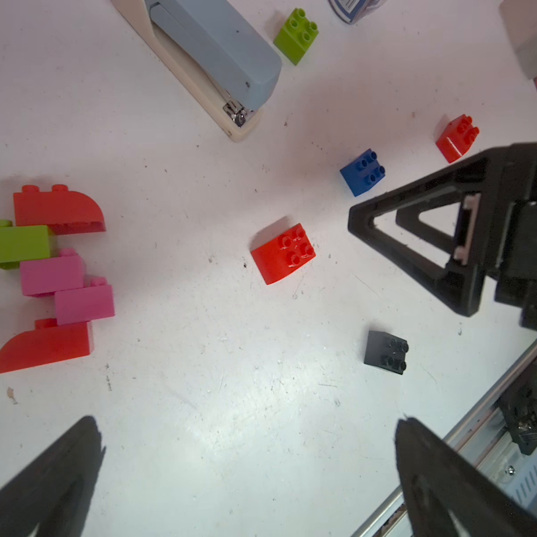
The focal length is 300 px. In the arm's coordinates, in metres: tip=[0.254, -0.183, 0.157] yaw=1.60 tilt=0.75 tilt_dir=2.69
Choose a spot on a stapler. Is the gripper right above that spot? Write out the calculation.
Stapler: at (199, 36)
Where the gripper would land: (168, 369)
Offset right in the image ≈ 0.003 m
Offset up in the image ≈ 0.220 m
Image right, in the arm's axes = (cos(yaw), sin(yaw)) = (cos(1.60), sin(1.60)) = (-0.029, 1.000)
Image up, in the arm's axes = (-sin(yaw), cos(yaw)) = (-1.000, -0.029)
Move = offset right × image right + offset up × image up = 0.003 × (-0.029, 1.000) + 0.220 × (-1.000, -0.029) = (-0.220, -0.003) m
Goal = tip + move = (0.254, -0.183) + (-0.220, -0.003) = (0.034, -0.186) m
Distance to move = √((-0.220)² + (-0.003)²) = 0.220 m
Lined up (within 0.02 m)? 0.220 ≥ 0.02, so no
